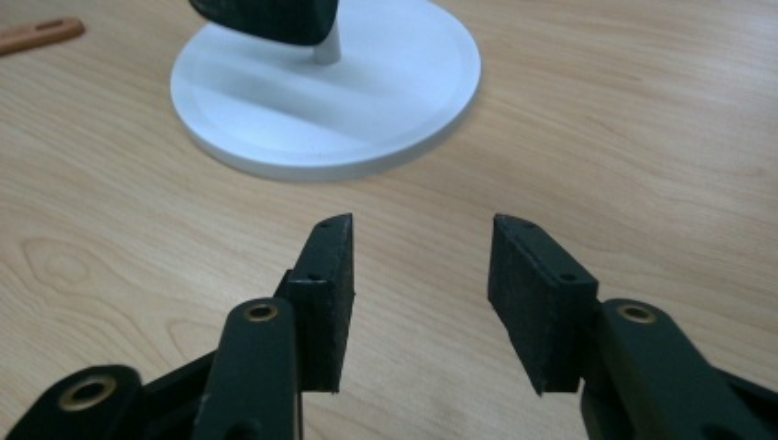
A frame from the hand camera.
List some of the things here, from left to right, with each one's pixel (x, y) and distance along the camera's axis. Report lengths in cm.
- brown wooden handle: [28, 35]; 29.8 cm
- white round stand: [406, 72]; 26.2 cm

